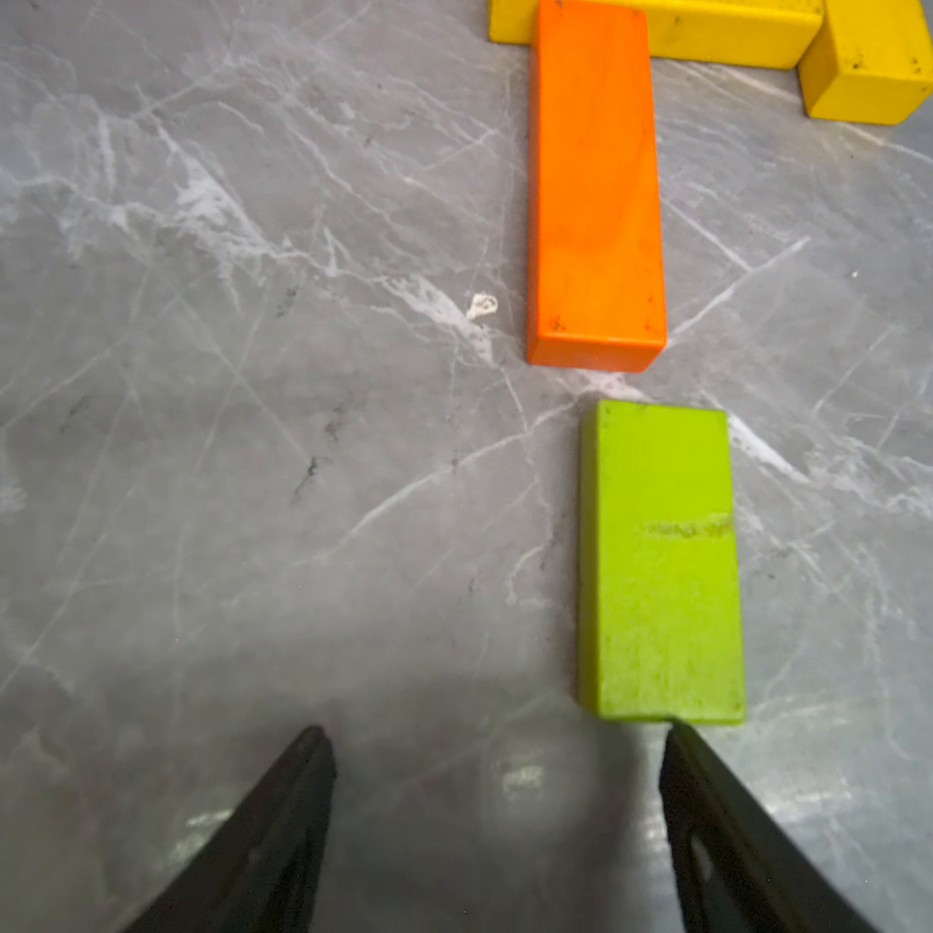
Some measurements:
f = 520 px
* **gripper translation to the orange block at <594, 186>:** right 21 mm, up 85 mm, forward 71 mm
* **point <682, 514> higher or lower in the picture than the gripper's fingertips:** higher
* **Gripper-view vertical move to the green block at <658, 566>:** up
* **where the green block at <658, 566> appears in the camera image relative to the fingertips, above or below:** above
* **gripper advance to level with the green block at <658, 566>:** 19 mm
